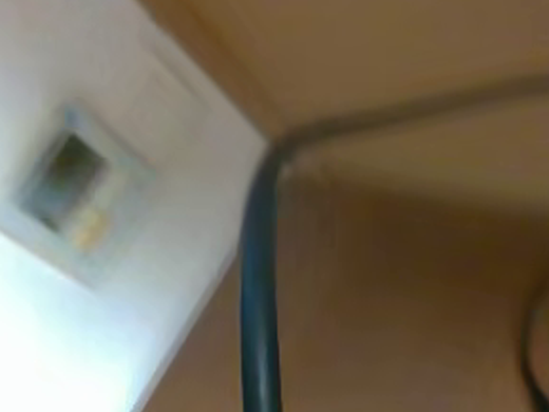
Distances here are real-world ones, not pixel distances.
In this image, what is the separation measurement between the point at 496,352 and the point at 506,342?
0.010m

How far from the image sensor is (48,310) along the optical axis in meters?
0.581

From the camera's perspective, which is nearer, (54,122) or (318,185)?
(54,122)

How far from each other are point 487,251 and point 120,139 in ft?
1.156

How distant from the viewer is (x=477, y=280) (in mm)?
499

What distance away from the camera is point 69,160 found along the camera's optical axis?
1.867ft

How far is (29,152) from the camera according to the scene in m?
0.541

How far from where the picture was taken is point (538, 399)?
0.422 meters

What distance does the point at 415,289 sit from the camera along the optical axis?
524mm

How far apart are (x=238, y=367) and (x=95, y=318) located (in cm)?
15.4

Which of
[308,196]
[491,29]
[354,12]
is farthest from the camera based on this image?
[308,196]

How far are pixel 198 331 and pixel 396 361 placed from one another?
22.4 centimetres

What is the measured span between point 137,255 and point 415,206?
28.6 centimetres

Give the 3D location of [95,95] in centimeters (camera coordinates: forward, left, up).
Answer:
(57.6, 16.4, 10.0)

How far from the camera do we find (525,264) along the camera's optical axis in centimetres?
48.3

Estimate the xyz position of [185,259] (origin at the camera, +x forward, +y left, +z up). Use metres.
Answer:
(0.685, 0.099, -0.060)

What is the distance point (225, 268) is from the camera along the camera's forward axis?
26.21 inches

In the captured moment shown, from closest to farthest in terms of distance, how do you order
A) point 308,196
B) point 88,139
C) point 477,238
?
1. point 477,238
2. point 88,139
3. point 308,196

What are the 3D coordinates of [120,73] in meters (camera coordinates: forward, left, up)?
(0.589, 0.144, 0.124)

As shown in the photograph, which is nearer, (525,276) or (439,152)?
(525,276)

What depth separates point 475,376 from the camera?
0.455 metres

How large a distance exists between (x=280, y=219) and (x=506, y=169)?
0.243 m

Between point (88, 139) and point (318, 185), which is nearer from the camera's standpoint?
point (88, 139)
